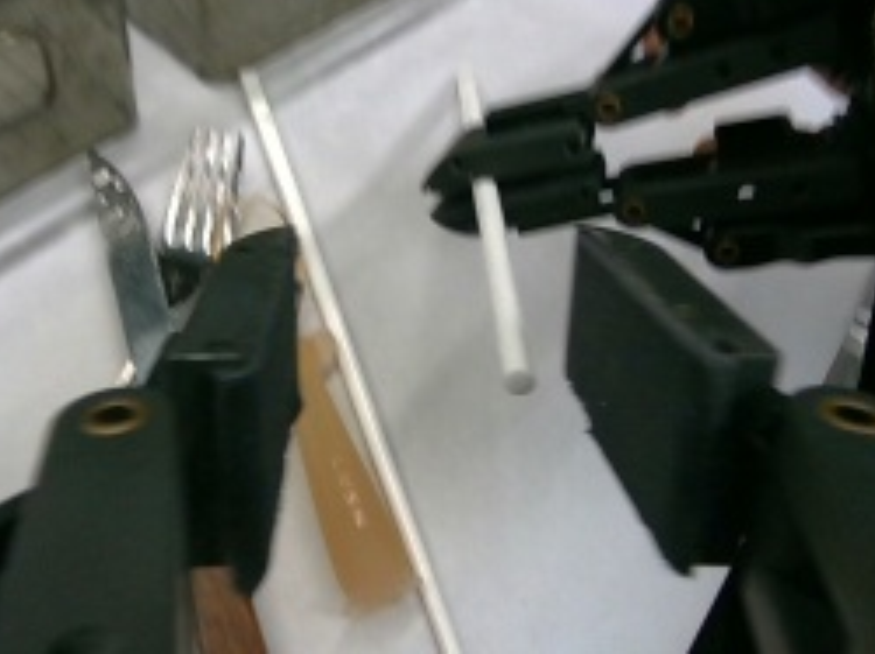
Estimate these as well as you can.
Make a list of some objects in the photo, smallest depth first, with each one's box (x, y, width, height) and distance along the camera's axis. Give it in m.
- wooden spatula: [294, 329, 119, 283]; 0.186 m
- metal knife: [88, 150, 84, 235]; 0.229 m
- metal fork: [161, 126, 81, 178]; 0.261 m

